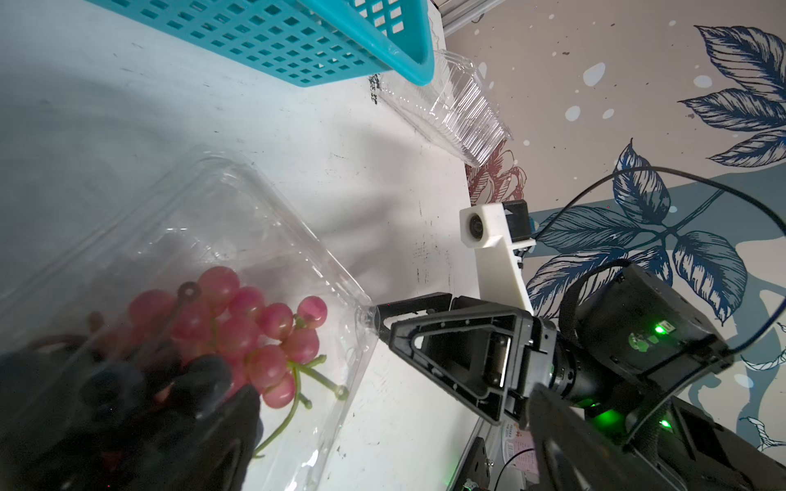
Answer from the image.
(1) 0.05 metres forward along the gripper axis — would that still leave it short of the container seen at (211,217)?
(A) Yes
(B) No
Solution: A
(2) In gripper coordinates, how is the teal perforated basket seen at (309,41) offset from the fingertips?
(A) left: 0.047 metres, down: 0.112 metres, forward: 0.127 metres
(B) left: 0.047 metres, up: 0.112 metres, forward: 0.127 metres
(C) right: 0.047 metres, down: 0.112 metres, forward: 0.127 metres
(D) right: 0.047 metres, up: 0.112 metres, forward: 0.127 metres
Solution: B
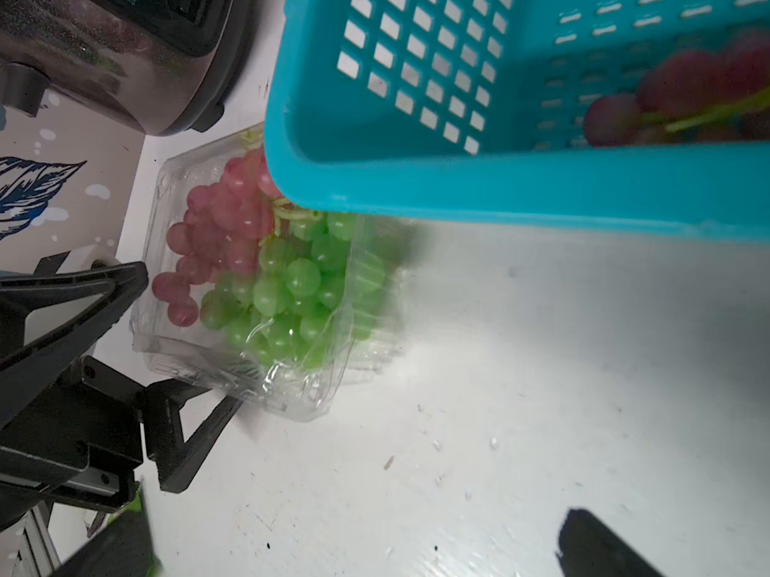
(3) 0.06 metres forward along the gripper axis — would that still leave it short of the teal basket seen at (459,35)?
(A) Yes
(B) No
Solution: A
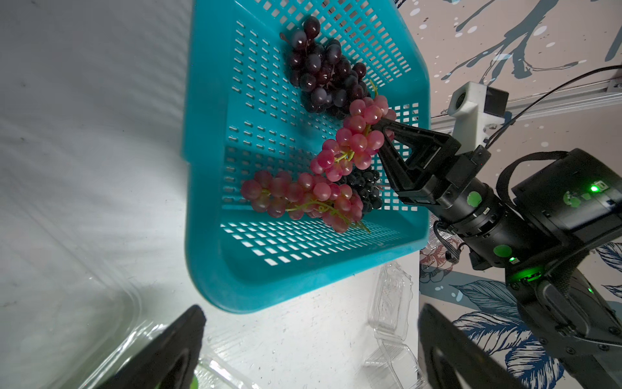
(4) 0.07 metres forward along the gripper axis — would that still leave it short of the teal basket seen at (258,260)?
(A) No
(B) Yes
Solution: A
